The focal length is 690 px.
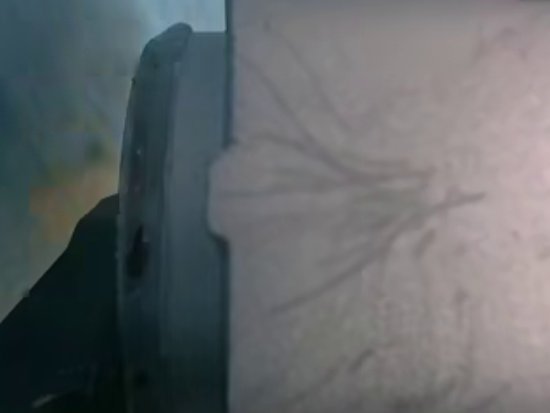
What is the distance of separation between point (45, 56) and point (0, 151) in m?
0.019

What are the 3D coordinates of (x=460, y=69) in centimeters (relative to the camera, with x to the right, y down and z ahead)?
(1.6, -1.2, 5.9)

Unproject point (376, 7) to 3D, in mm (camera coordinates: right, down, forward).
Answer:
(9, -18, 59)

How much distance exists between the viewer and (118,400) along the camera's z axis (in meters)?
0.068

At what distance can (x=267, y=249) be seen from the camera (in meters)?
0.056

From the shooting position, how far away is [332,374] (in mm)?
55

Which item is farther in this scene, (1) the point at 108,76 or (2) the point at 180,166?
(1) the point at 108,76

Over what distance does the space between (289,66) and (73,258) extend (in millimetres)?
41

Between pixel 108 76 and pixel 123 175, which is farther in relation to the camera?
pixel 108 76

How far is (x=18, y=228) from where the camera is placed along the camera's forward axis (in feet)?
0.345

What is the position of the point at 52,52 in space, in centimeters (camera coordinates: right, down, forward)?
(-3.7, -2.6, 11.1)

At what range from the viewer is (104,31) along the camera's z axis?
0.416ft

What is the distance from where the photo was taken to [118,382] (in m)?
0.067

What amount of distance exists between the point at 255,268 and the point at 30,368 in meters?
0.026

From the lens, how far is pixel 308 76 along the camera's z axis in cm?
5.8

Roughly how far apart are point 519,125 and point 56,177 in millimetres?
83

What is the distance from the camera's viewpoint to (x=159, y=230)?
0.216 ft

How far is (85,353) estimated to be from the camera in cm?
6.5

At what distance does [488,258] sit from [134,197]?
3.4 cm
